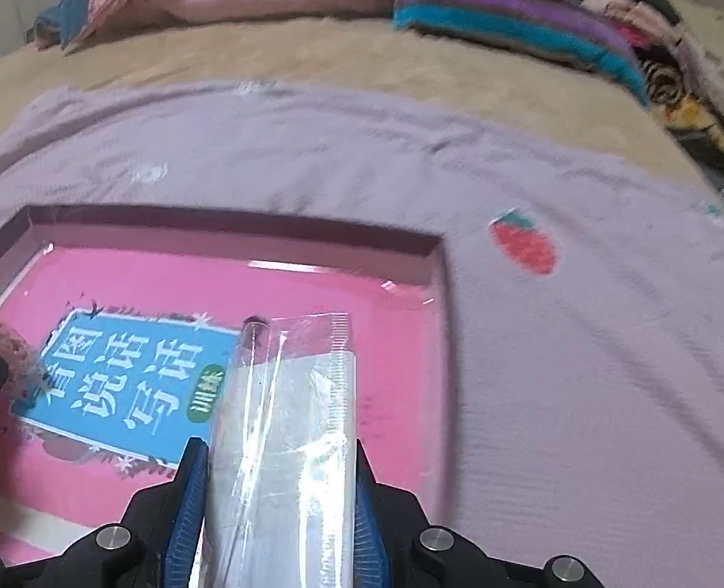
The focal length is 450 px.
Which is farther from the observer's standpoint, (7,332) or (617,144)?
(617,144)

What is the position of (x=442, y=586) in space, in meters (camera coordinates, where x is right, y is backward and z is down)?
(0.016, -0.064, 0.048)

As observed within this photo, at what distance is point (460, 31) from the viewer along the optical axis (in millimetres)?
878

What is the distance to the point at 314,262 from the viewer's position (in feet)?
0.924

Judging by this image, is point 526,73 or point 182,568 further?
point 526,73

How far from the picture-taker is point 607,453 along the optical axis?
20.3 centimetres

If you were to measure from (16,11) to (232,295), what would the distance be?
2.911 metres

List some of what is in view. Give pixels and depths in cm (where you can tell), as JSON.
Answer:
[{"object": "clear plastic zip bag", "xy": [289, 469]}, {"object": "lilac strawberry-print blanket", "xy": [572, 168], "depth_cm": 43.9}]

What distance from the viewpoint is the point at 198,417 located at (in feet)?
0.651

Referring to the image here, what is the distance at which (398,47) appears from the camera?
0.782 m

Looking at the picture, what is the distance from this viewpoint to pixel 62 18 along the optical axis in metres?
0.896

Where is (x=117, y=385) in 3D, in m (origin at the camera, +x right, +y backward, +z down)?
(-0.125, -0.204, 0.046)

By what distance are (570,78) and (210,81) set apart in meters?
0.716

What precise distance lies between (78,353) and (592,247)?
37.4 cm

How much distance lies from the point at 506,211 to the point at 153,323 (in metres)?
0.277

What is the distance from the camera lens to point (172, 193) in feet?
1.097

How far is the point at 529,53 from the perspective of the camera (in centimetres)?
87.6

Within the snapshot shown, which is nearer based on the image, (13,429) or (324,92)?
(13,429)
